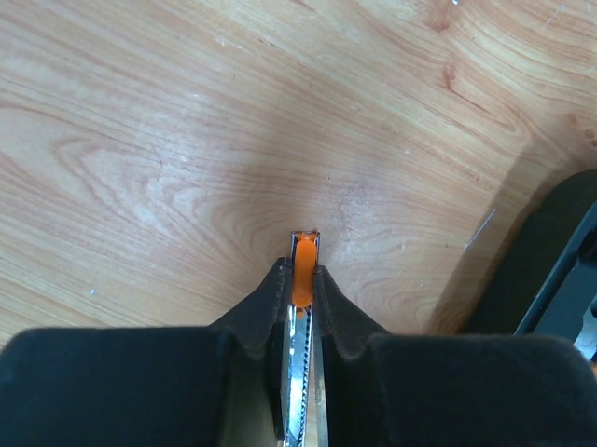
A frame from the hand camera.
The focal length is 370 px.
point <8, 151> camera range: 126 millimeters
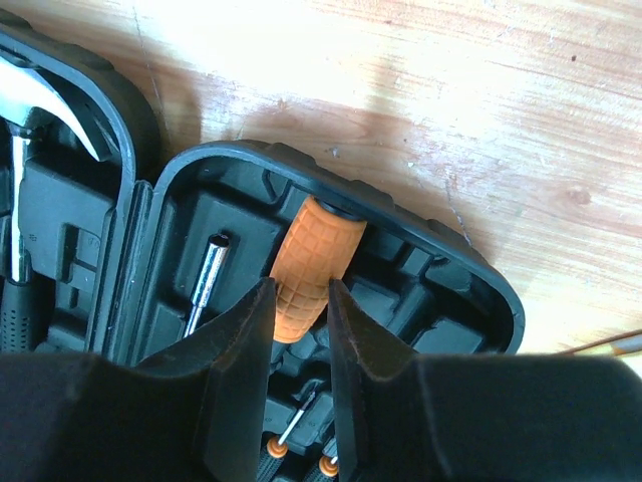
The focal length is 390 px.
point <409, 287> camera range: 159 millimeters
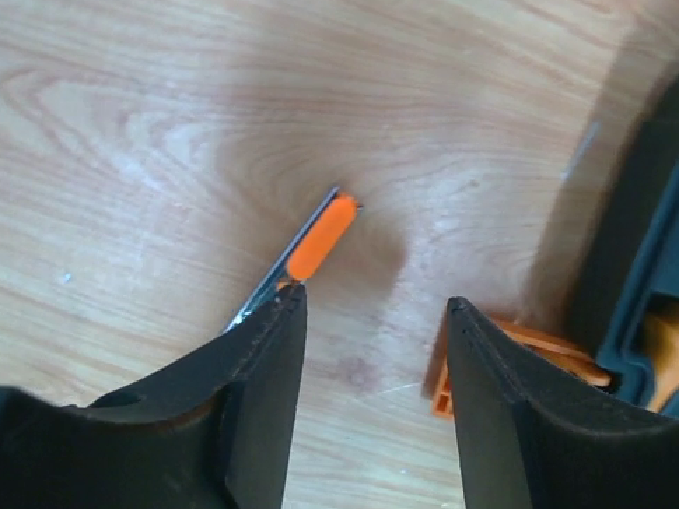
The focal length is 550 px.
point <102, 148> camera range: 157 millimeters
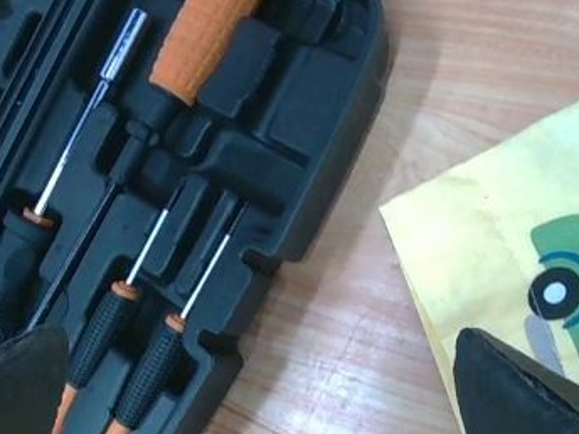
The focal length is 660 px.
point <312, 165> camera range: 225 millimeters
